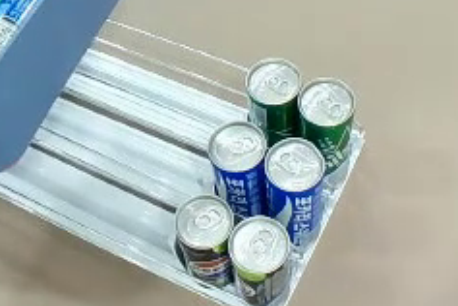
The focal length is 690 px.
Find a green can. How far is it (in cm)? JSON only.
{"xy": [327, 103], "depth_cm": 61.1}
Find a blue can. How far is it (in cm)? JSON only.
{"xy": [238, 146], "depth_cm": 60.3}
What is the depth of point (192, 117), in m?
0.784
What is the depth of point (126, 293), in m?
0.699
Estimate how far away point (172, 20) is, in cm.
86.0
